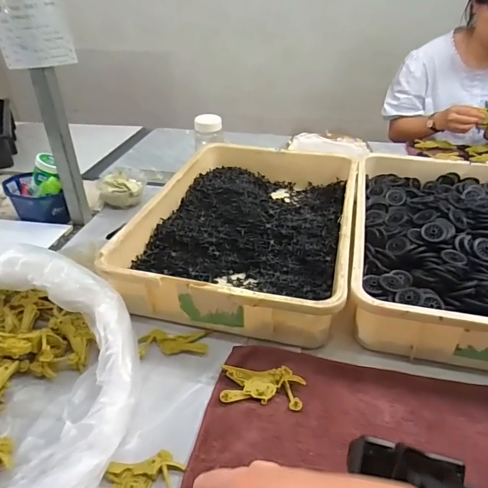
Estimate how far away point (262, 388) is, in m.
0.50
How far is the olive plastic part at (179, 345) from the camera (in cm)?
56.8
